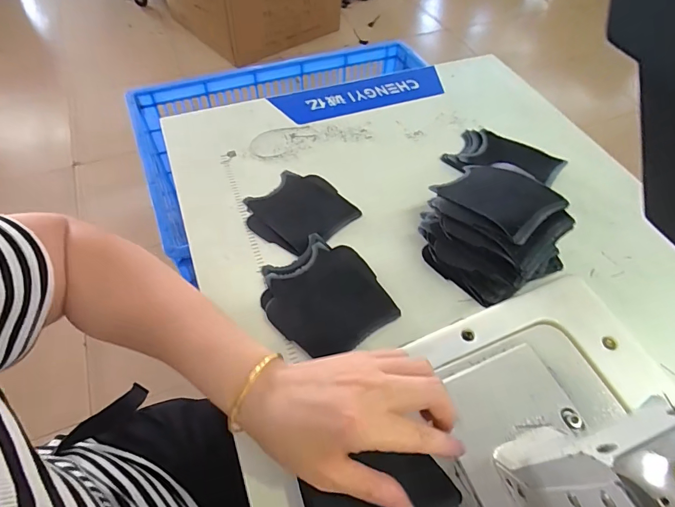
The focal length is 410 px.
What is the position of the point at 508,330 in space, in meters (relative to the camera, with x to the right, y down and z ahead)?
(0.153, 0.069, 0.364)

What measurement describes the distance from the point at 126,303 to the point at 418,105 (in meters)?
0.47

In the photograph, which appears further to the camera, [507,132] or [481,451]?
[507,132]

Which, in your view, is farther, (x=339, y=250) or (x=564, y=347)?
(x=339, y=250)

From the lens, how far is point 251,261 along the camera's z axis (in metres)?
0.42

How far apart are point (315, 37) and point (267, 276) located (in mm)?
2237

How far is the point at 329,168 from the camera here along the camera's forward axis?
501mm

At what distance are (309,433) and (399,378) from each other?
66mm

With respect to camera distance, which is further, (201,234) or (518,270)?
(201,234)

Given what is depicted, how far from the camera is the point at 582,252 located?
1.444 feet

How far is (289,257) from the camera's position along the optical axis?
42.0 centimetres

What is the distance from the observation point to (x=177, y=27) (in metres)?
2.19

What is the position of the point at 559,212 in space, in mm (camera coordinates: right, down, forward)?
(212, -39, 389)

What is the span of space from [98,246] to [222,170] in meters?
0.20

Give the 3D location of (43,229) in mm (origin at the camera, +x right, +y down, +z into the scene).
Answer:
(-230, -19, 318)

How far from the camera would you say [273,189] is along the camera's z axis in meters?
0.48

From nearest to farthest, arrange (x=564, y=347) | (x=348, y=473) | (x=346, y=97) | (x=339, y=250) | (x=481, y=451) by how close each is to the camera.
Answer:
(x=348, y=473)
(x=481, y=451)
(x=564, y=347)
(x=339, y=250)
(x=346, y=97)

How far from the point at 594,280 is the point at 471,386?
197mm

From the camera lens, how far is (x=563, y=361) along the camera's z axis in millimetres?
347

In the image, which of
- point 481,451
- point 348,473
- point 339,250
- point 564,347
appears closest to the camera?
point 348,473

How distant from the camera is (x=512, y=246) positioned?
0.36 m

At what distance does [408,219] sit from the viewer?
0.46 m

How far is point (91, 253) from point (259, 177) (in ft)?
0.71
